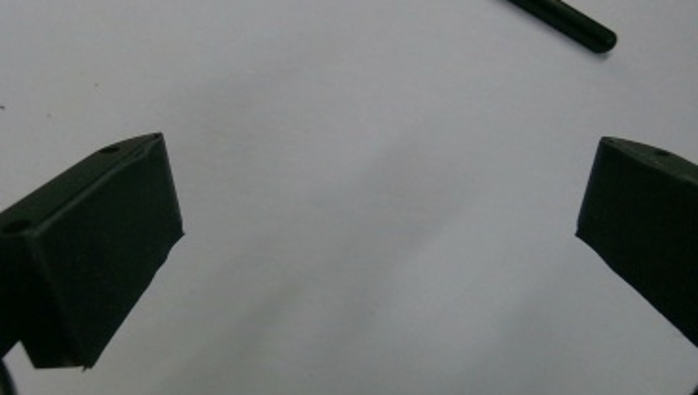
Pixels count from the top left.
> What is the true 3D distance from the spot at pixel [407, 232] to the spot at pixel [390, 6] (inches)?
around 5.1 in
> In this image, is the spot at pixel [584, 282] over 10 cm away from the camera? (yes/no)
yes
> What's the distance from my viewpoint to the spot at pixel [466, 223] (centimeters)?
around 18.2 cm
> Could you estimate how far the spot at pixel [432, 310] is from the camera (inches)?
around 6.6 in
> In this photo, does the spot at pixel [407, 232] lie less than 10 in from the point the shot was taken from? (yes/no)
yes
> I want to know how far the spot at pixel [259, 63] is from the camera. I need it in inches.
around 8.0 in
